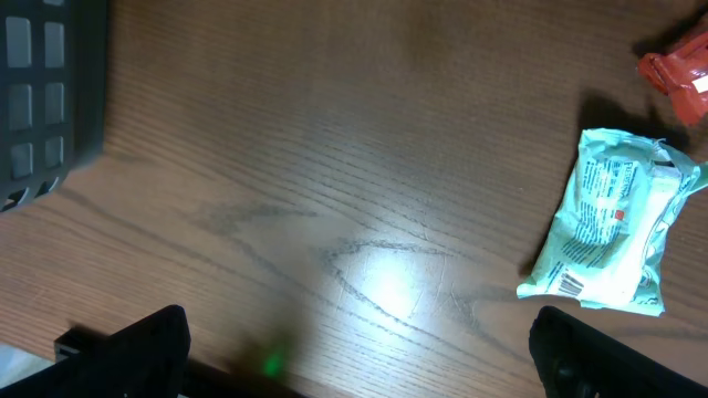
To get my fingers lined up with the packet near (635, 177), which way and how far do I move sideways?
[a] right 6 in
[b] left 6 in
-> a
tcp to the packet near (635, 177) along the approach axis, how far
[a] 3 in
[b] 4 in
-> b
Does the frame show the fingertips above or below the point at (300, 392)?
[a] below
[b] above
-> b
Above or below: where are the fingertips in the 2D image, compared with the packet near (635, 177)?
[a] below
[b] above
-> a
